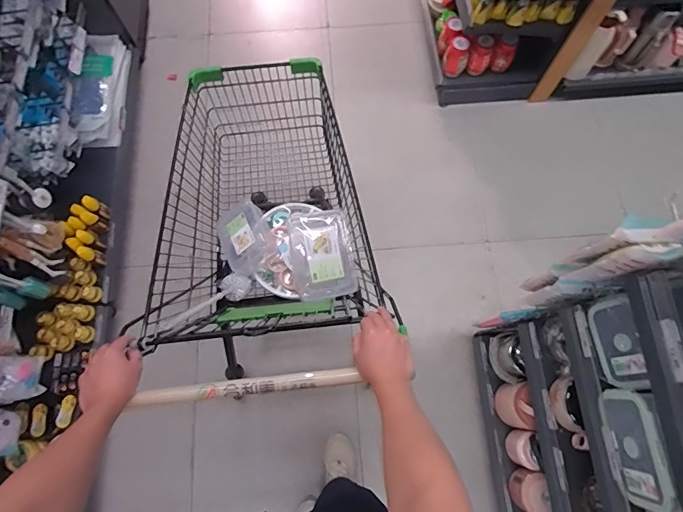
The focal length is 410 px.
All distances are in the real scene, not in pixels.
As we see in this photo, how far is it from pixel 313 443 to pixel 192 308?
763 mm

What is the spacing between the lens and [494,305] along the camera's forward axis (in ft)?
5.33

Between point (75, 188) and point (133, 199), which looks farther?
point (133, 199)

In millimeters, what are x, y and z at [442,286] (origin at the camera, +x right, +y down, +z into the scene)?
(420, 128, 1712)

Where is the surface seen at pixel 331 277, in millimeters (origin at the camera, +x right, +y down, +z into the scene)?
(-28, 60, 1143)

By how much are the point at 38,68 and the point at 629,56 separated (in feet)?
8.07

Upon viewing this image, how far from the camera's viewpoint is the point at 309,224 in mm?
1178

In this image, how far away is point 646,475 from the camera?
775 millimetres

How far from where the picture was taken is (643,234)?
2.295 feet

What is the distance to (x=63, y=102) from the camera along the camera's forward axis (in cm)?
154.8

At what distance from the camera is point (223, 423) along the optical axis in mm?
1527

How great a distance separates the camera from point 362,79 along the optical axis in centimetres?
214.0

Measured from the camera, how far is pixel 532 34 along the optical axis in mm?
1683

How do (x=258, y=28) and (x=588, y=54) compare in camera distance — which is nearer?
(x=588, y=54)

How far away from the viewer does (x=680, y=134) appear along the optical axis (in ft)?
5.31

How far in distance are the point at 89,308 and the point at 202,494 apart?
79.3 cm

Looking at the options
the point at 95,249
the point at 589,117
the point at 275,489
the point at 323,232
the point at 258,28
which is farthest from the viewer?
the point at 258,28

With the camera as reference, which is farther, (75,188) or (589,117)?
(589,117)

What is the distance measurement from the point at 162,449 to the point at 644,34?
252.2 cm

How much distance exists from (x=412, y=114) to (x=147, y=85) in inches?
50.94

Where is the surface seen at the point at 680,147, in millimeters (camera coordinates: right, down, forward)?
(1317, -423, 1606)

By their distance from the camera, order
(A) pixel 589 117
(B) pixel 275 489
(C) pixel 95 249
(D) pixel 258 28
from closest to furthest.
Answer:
(B) pixel 275 489 < (C) pixel 95 249 < (A) pixel 589 117 < (D) pixel 258 28

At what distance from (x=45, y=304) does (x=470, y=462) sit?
163.1 cm
